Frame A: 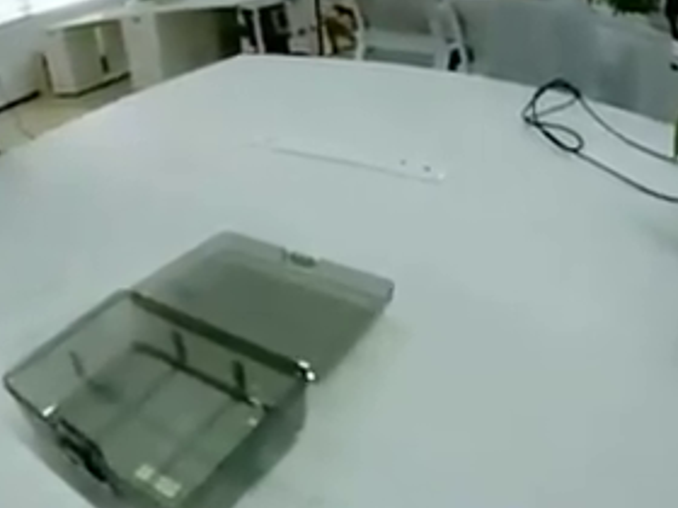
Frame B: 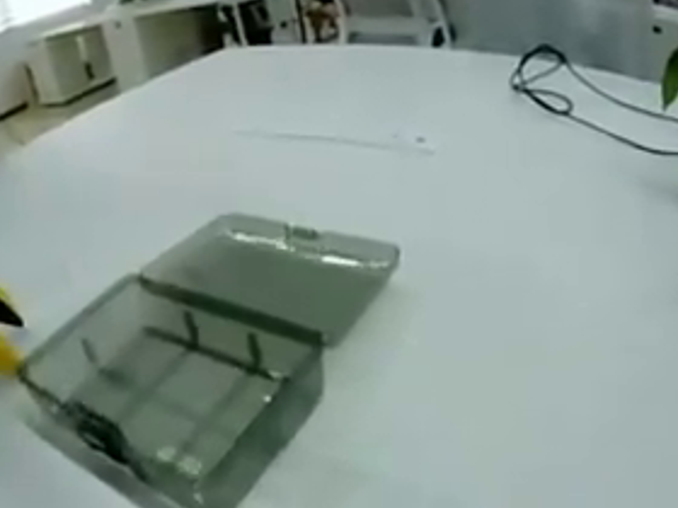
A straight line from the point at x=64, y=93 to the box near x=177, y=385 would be 470.4 centimetres long.
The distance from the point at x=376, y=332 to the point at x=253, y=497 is 14.7 centimetres.
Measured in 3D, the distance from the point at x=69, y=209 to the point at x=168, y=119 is 31.8 centimetres.
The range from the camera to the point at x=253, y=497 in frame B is 24.9 centimetres.
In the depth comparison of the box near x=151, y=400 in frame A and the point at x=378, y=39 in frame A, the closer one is the box near x=151, y=400 in frame A.
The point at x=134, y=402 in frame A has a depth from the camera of 31.2 centimetres.
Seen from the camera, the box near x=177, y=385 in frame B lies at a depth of 31.5 centimetres.
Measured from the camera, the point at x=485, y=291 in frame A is 42.7 centimetres away.
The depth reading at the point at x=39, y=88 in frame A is 425.0 centimetres.
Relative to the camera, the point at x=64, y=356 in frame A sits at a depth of 30.3 centimetres.
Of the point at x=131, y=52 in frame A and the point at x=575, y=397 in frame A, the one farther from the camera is the point at x=131, y=52 in frame A.
